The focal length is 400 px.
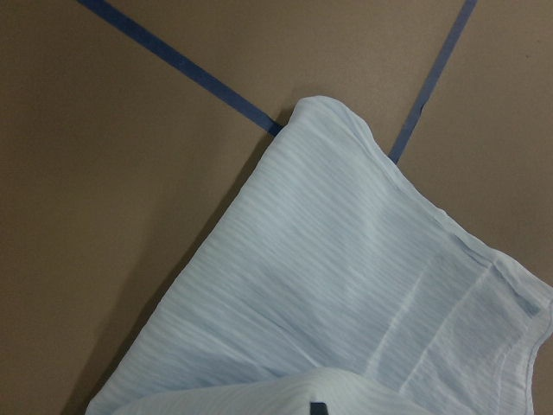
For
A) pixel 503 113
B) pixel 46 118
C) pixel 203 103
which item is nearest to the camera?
pixel 46 118

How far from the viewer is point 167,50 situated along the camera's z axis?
25.4cm

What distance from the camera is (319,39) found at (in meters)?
0.285

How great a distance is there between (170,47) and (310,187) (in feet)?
0.421

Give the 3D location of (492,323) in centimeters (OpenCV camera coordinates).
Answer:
(18.1, 9.5, 33.6)

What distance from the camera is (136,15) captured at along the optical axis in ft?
0.816

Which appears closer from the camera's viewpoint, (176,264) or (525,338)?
(176,264)

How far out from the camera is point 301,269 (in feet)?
0.929

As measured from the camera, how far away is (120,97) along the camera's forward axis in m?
0.246

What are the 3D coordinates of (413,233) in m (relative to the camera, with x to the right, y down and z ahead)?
(0.105, 0.018, 0.309)

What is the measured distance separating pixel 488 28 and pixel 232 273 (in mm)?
293

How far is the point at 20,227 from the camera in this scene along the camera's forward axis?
23.2cm

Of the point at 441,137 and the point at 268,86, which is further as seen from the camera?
the point at 441,137

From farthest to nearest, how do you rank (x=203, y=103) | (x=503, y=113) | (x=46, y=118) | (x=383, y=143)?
1. (x=503, y=113)
2. (x=383, y=143)
3. (x=203, y=103)
4. (x=46, y=118)

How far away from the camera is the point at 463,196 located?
0.329 metres

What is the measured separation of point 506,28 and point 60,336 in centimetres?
41.4

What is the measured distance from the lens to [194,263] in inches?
10.25

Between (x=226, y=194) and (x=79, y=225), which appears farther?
(x=226, y=194)

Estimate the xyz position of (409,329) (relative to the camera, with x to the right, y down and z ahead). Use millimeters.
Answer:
(102, 93, 312)

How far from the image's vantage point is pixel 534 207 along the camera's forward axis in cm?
35.4

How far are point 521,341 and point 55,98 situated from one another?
15.88 inches

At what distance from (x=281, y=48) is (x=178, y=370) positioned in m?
0.226

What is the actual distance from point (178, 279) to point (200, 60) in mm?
142
